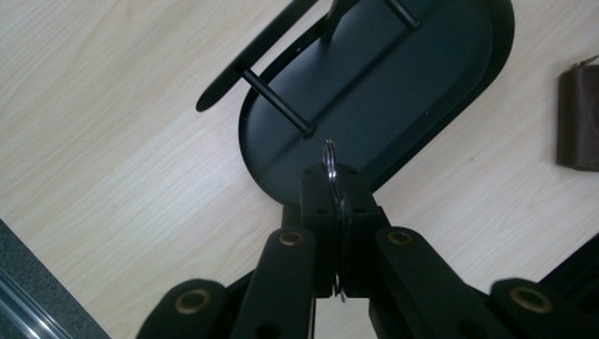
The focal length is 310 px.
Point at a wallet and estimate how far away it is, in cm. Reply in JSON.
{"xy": [579, 81], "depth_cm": 29.6}
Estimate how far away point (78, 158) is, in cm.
30.4
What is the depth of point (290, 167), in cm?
31.1
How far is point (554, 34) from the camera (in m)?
0.316
